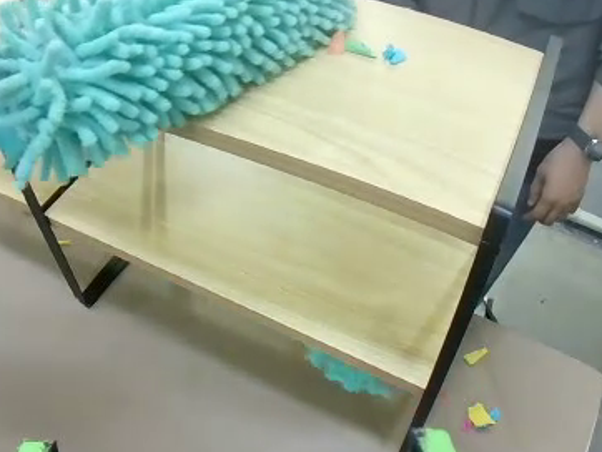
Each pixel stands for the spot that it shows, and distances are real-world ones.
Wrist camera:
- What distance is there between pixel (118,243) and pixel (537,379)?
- 46.2 centimetres.
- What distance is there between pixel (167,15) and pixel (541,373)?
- 53.5 centimetres.
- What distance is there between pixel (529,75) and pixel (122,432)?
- 50.2 centimetres.
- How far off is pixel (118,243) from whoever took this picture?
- 53.1 centimetres.
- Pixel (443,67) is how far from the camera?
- 40.8 centimetres.
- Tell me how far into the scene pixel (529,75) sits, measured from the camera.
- 40.8 centimetres.
